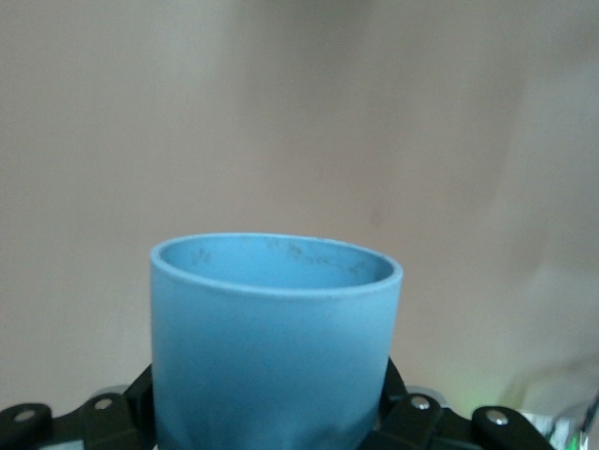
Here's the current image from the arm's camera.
[request] At which pixel can you see the cup, and how far away, in inches?
[reply] (273, 345), 3.4 in
